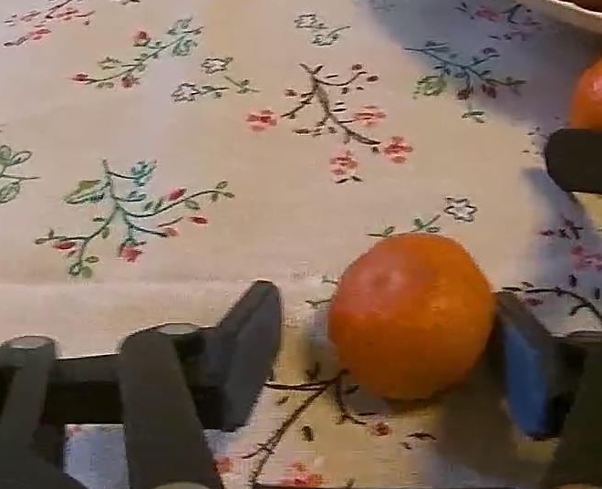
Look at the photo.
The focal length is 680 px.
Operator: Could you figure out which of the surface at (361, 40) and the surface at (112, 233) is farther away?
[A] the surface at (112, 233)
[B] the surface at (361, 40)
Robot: [B]
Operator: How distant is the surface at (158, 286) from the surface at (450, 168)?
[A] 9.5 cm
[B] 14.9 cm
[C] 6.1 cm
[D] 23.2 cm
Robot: [A]
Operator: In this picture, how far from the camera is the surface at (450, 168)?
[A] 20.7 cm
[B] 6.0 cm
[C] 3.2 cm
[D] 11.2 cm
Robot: [A]
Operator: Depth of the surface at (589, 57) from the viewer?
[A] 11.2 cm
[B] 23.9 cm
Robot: [B]
